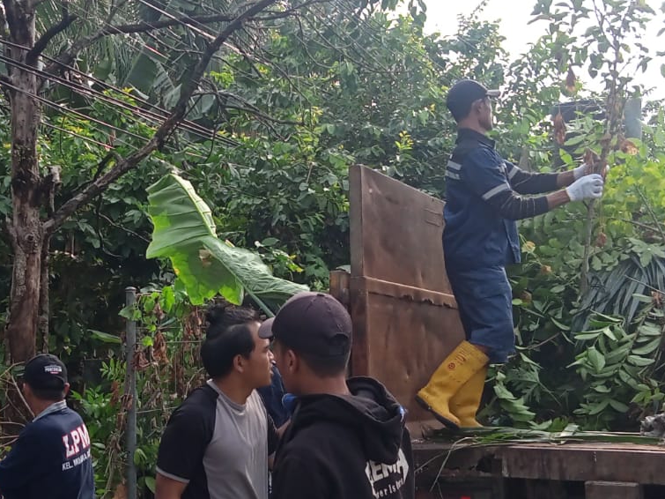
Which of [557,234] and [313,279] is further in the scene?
[313,279]

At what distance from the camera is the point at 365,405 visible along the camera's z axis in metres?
2.65

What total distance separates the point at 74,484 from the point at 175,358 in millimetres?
2947

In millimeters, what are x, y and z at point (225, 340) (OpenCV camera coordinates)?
(-360, 306, 3463)

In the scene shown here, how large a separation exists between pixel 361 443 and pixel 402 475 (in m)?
0.28

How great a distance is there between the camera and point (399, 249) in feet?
16.3

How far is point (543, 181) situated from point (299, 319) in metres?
3.01

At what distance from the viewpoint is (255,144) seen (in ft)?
29.6

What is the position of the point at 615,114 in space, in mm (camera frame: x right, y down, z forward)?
(1636, -786, 6423)

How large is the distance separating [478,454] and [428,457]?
223mm

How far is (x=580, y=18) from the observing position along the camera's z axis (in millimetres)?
6606

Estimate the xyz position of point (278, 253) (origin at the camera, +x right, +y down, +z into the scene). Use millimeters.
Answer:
(-387, 29, 7442)

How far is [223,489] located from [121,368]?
4149mm

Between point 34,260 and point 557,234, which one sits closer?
point 557,234

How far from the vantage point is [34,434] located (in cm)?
406

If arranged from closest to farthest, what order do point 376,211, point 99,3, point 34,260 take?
point 376,211, point 34,260, point 99,3

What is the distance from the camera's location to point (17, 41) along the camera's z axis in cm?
819

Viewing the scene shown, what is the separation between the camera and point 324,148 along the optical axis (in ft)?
31.8

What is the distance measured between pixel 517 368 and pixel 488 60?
7557 mm

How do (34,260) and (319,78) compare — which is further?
(319,78)

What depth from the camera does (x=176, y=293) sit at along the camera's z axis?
6.89m

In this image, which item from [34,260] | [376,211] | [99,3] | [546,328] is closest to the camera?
[376,211]

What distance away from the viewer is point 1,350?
830 cm
